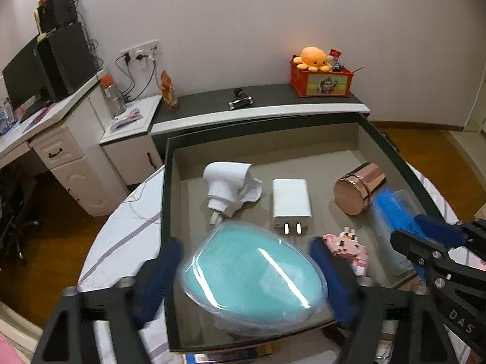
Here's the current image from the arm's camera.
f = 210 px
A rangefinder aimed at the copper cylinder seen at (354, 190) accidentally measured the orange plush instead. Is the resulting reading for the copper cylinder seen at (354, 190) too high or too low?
too high
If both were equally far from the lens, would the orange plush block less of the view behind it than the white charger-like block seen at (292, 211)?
no
